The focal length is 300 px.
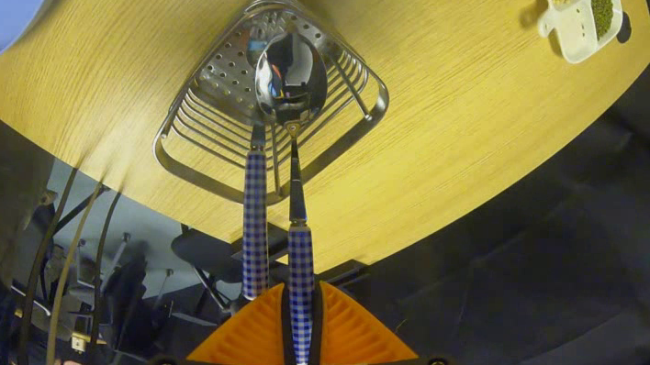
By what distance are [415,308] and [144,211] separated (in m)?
1.185

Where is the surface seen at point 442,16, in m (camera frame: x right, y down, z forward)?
(0.095, -0.147, 0.189)

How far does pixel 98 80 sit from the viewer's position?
0.575ft

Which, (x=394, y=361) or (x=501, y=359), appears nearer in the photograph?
(x=394, y=361)

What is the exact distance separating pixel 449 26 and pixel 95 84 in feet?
0.956

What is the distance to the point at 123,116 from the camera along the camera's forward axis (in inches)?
8.15

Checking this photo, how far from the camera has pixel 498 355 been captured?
1.626ft

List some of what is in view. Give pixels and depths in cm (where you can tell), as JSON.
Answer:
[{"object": "shiny metal spoon", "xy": [292, 80]}, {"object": "yellow wooden table", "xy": [443, 103], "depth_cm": 26.0}]

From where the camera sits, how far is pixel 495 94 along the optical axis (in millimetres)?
258

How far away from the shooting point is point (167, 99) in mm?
208

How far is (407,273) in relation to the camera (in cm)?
73.1

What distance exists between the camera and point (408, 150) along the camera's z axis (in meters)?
0.304

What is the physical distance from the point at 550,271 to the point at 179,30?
78.4 centimetres

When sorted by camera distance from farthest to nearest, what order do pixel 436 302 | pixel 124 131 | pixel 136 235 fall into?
pixel 136 235
pixel 436 302
pixel 124 131

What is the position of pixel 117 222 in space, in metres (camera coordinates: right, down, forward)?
(-0.998, 0.237, 1.205)

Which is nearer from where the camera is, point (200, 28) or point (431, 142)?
point (200, 28)

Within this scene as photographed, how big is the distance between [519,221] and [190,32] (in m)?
0.724

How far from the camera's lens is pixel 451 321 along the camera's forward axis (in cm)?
61.7
